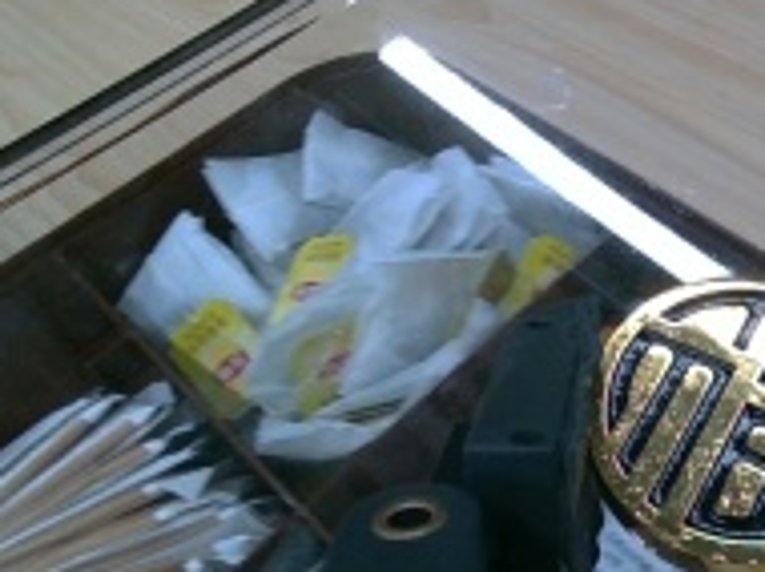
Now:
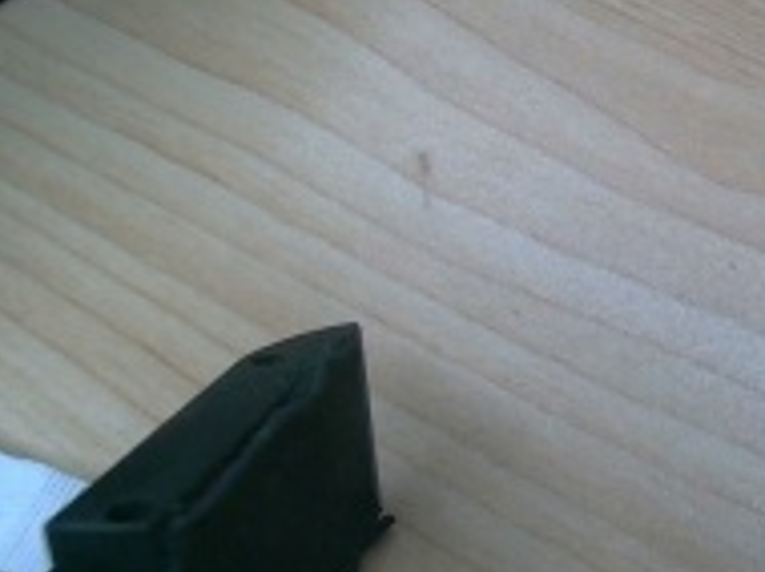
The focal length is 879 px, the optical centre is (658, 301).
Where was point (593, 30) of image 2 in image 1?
out of view
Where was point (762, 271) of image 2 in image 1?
out of view
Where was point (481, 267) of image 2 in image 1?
out of view
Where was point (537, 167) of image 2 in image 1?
out of view
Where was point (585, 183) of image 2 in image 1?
out of view
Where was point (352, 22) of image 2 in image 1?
out of view
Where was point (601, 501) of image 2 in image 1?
out of view
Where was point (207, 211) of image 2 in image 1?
out of view
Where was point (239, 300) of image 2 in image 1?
out of view
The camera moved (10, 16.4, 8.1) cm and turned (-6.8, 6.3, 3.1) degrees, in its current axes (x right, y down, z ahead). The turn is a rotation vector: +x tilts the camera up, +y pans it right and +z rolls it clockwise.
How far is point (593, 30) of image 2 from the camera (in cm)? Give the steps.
Match in image 1: out of view, so can't triangulate
Depth by eye ≈ 13.6 cm
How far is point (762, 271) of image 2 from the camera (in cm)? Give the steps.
Match in image 1: out of view, so can't triangulate
Depth by eye ≈ 11.5 cm
